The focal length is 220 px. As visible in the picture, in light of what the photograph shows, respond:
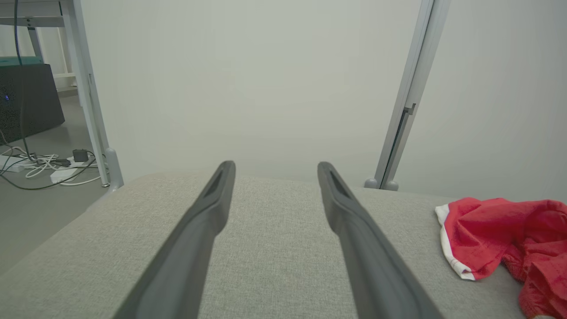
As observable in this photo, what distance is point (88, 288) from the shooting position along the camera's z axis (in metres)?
0.213

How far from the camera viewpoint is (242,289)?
0.225 metres

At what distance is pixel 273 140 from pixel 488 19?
67.2cm

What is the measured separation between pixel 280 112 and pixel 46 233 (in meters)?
0.921

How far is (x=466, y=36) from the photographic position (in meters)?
0.552

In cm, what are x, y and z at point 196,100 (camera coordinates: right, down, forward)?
(-28.0, -16.9, 69.0)

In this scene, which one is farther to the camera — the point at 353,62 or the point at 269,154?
the point at 269,154

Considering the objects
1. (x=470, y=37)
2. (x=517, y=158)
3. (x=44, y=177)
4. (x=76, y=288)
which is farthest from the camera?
(x=44, y=177)

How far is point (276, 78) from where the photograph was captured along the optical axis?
642 mm

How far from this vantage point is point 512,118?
2.019 feet

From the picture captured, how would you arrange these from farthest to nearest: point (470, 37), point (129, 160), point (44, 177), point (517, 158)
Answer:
point (44, 177), point (129, 160), point (517, 158), point (470, 37)

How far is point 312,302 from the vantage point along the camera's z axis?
217 millimetres

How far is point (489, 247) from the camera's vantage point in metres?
0.270

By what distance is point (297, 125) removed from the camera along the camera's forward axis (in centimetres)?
69.2

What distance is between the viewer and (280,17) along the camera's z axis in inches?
22.80

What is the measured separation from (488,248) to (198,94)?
74.5 cm

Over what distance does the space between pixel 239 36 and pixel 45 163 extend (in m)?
1.180

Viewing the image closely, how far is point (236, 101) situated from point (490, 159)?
82.8 cm

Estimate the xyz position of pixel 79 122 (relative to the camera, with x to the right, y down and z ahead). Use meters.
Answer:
(-1.594, -0.240, 1.620)

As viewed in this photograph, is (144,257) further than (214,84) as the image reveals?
No

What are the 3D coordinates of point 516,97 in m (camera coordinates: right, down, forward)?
(0.669, -0.162, 0.592)

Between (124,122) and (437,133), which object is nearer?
(437,133)

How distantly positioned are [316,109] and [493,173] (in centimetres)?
62.2
